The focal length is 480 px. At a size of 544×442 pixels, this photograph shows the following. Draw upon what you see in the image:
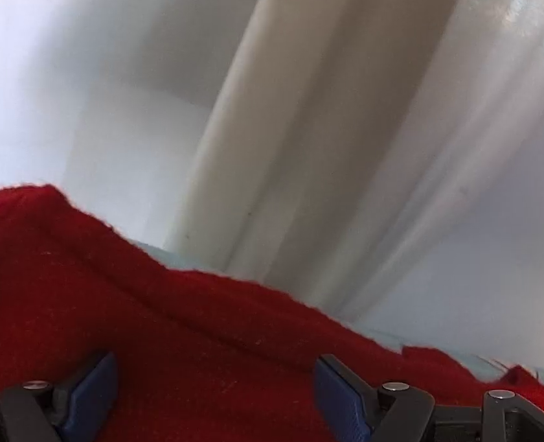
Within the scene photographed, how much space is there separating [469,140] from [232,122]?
146mm

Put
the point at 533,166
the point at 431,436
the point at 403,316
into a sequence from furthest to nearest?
the point at 403,316, the point at 533,166, the point at 431,436

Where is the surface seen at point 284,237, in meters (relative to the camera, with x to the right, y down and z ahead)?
(0.008, 0.010, 0.298)

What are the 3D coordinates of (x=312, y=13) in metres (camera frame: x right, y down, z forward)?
(0.021, -0.098, 0.214)

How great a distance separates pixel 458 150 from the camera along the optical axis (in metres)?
0.278

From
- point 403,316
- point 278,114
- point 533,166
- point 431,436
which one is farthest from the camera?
point 403,316

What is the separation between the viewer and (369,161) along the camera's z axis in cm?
27.6

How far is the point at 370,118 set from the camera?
0.262 m

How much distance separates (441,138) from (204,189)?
142 millimetres

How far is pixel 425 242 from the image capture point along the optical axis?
311 mm

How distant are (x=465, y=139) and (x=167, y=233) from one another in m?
0.187

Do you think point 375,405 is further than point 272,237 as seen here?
No

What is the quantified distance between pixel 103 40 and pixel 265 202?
5.08 inches

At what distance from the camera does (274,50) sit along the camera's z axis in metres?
0.217

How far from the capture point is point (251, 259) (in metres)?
0.303

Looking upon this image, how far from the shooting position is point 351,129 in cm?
26.4

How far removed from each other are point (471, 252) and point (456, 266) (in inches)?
0.59

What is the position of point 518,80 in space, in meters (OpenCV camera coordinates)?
(0.151, -0.085, 0.255)

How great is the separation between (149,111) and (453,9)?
0.174 m

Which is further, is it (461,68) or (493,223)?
(493,223)

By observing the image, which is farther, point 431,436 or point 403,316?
point 403,316

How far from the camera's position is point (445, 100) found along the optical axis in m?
0.261

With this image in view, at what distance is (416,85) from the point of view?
0.835ft
